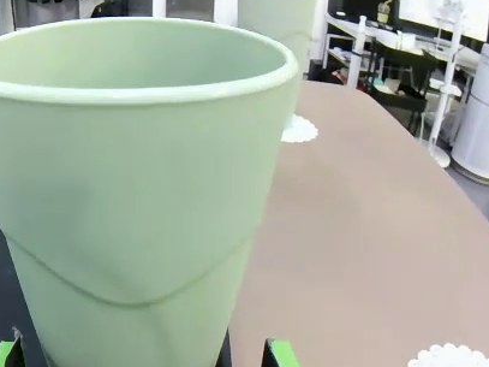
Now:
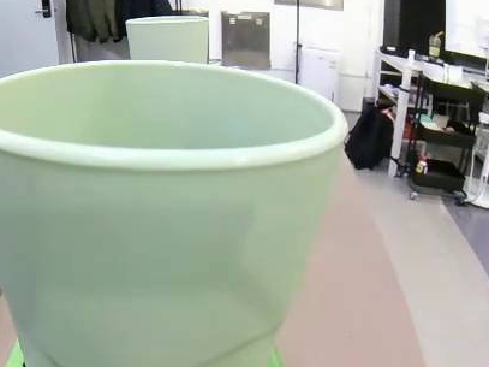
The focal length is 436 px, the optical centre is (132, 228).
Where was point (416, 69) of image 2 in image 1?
[369, 34]
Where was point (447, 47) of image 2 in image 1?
[400, 15]
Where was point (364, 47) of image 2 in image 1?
[310, 11]
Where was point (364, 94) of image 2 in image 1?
[310, 56]
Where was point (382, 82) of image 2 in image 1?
[331, 45]
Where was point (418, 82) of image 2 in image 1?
[372, 47]
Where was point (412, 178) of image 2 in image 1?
hidden
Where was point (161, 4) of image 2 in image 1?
out of view
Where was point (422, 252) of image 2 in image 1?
[381, 208]
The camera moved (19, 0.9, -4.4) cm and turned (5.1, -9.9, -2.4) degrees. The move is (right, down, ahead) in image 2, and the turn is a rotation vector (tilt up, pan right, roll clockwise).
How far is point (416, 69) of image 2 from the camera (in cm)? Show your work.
In image 1: (369, 34)
Lens distortion: too large to triangulate
Depth ≈ 205.0 cm
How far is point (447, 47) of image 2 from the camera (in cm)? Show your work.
In image 1: (400, 15)
Lens distortion: too large to triangulate
Depth ≈ 188.6 cm
